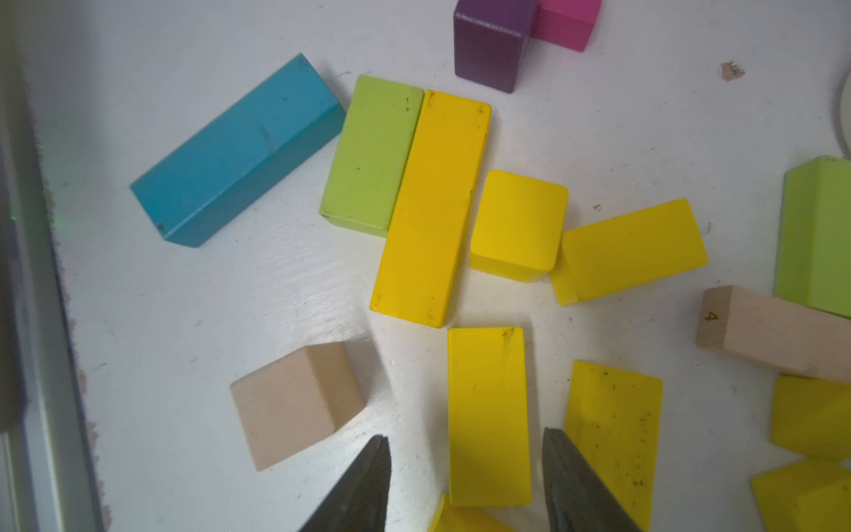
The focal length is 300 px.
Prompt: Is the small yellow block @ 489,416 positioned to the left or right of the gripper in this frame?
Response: right

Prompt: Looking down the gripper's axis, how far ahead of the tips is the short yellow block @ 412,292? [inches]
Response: Close to 1.6 in.

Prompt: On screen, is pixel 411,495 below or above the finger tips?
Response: In the photo, pixel 411,495 is below the finger tips.

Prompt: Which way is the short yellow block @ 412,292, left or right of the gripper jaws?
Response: Left, I think.

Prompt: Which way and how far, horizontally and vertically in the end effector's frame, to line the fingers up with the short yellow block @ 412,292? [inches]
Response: Move the gripper 0.7 in to the left and 1.2 in up.

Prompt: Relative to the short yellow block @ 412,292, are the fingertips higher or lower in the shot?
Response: In the shot, the fingertips appear lower than the short yellow block @ 412,292.

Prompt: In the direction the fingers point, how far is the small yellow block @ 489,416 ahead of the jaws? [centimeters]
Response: Approximately 1.7 cm.

